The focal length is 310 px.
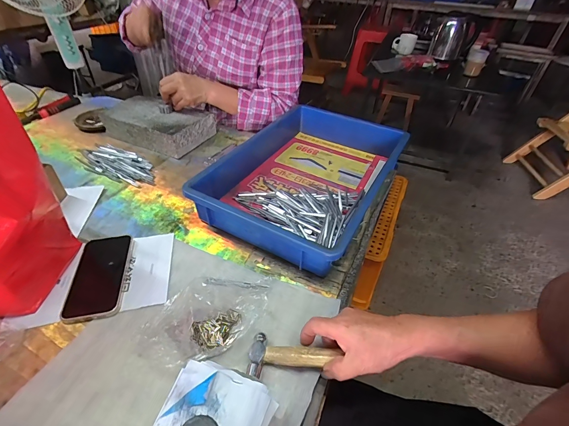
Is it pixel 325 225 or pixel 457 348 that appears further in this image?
pixel 325 225

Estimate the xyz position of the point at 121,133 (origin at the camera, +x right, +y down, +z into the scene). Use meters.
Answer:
(-0.394, -0.192, 0.740)

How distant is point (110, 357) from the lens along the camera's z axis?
37.3 centimetres

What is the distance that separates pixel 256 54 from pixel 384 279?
82.9 centimetres

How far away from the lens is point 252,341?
15.65 inches

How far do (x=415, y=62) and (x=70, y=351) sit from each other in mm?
1345

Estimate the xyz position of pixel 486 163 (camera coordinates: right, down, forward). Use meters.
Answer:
(1.009, -0.246, 1.535)

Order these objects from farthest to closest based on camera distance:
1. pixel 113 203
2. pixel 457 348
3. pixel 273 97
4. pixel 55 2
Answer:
1. pixel 55 2
2. pixel 273 97
3. pixel 113 203
4. pixel 457 348

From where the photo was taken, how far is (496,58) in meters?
1.54

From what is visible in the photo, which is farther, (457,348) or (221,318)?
(221,318)

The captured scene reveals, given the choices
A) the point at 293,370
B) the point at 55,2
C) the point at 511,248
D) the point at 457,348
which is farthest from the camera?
the point at 511,248

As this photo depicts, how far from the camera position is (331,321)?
13.58 inches

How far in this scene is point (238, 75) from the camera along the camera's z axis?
791 millimetres

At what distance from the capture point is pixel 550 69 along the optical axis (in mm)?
1578

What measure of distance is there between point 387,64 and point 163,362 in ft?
4.26

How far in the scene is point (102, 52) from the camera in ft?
6.23

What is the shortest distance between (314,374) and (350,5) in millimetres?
2489

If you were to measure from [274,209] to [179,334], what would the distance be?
26.8cm

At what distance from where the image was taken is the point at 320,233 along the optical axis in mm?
507

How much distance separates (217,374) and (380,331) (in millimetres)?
178

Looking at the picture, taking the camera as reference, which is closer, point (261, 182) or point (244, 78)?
point (261, 182)

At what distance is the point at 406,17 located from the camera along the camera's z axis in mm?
2118

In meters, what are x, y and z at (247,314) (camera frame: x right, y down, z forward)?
(-0.051, 0.140, 0.422)
